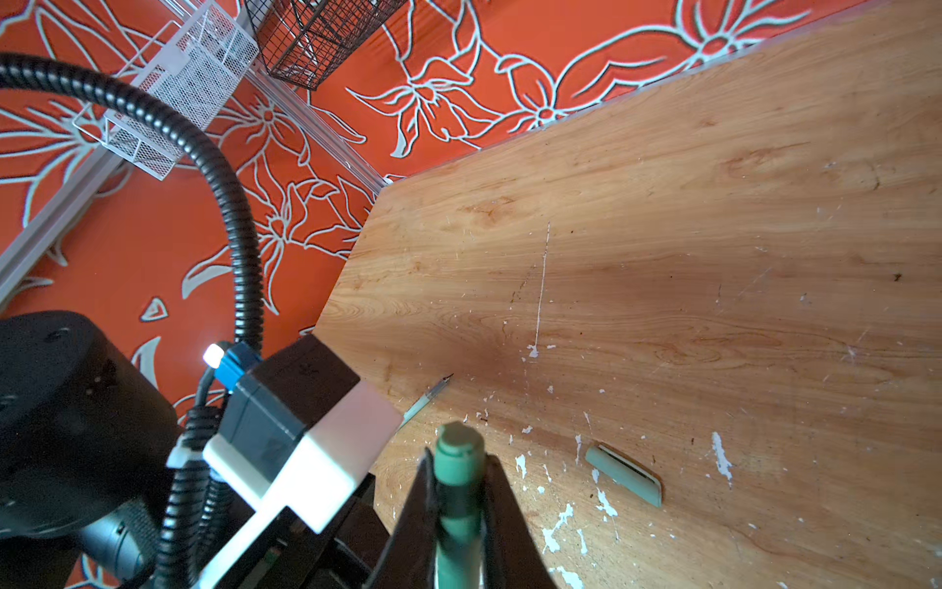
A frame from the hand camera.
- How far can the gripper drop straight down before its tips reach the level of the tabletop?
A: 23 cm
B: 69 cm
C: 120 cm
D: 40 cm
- A
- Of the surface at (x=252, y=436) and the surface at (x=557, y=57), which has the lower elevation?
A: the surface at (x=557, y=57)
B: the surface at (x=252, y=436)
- A
